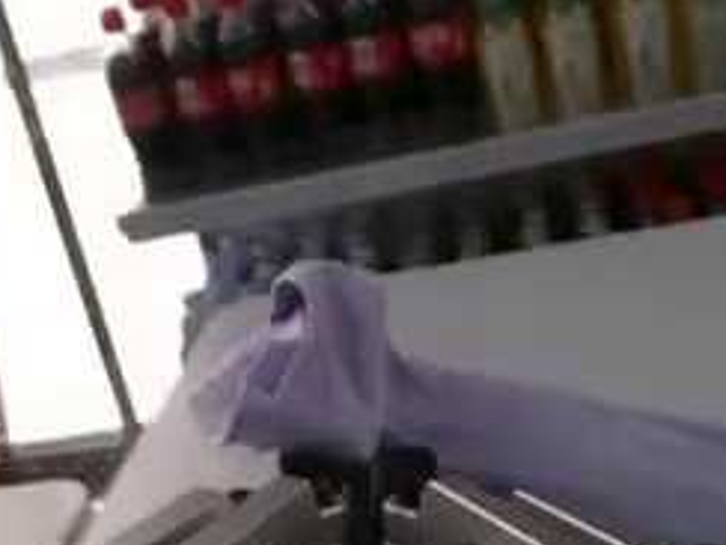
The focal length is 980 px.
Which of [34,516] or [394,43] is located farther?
[394,43]

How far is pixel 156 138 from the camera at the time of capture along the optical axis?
1.157 m

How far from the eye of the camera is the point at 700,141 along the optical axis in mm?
1274

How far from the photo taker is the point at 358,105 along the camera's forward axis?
113.0cm

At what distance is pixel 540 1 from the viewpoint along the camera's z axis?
3.524ft

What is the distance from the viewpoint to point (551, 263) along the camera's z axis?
567mm

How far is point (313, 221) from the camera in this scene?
137.0cm

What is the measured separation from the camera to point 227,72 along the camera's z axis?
3.658ft

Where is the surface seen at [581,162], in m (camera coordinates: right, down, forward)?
(0.292, -0.149, 1.328)

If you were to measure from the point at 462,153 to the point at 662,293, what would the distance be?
23.73 inches

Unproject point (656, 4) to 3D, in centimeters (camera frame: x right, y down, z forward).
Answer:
(31.1, -28.5, 104.4)

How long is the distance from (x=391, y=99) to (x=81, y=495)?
757mm

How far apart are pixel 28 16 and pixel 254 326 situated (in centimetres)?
136.1

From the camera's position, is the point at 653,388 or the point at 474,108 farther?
the point at 474,108

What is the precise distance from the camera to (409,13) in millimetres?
1087

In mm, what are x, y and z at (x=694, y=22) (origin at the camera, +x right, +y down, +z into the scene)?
(352, -267, 1047)

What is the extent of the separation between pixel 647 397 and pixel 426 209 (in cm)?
96.5

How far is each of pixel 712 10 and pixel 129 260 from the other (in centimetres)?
121.8

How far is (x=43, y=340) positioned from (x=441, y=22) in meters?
1.332

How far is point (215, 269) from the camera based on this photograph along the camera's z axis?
1399 millimetres
